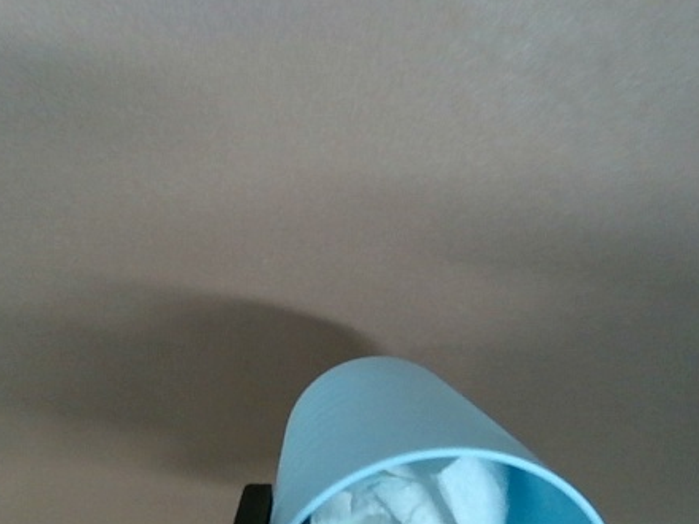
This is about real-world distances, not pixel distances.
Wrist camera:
**how far apart the spot at (x=610, y=111) and the spot at (x=40, y=342)
Tell me briefly.**
0.209 m

**Estimate the camera's range to the spot at (x=343, y=199). Tell me briefly.**
It's about 0.208 m away.

**How far does the spot at (x=434, y=261) lie from the point of view of this shot? Tell me briefly.**
0.218 m.

**What distance is the spot at (x=289, y=159) from the camera at? Tell me briefly.**
I'd say 0.203 m.

